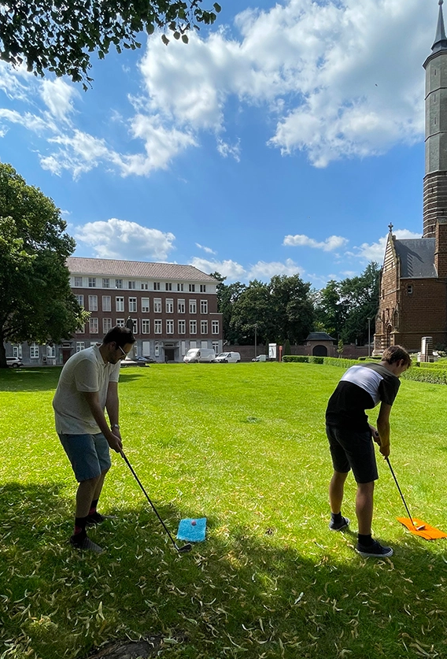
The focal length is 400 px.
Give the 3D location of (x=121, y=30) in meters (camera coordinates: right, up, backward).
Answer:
(-1.25, 3.70, -5.57)

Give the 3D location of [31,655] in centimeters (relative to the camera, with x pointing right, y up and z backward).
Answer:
(-121, -207, -242)

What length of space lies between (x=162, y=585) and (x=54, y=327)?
95.0 feet

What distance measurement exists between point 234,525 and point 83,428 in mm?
1935

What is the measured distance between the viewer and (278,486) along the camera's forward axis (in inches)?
207

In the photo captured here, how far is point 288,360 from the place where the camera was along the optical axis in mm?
44776

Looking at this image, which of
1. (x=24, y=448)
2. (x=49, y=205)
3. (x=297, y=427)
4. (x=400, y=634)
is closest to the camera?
(x=400, y=634)

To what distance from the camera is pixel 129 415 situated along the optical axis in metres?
10.8

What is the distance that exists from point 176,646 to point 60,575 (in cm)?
135

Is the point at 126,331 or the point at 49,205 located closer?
the point at 126,331

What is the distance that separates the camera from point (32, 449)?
736 cm

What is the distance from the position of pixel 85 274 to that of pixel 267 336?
29116mm

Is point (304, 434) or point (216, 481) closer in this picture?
point (216, 481)

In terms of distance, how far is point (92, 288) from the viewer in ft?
197

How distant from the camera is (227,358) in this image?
5041cm

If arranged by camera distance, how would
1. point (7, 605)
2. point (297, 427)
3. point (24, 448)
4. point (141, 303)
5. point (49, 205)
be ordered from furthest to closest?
point (141, 303), point (49, 205), point (297, 427), point (24, 448), point (7, 605)

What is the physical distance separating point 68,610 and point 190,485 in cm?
264

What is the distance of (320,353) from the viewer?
6253 cm

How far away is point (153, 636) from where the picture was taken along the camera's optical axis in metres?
2.60

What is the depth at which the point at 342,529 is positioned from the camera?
13.1 feet

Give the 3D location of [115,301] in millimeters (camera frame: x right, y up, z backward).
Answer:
(-15609, 3647, -60636)

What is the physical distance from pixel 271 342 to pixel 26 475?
62.0 metres
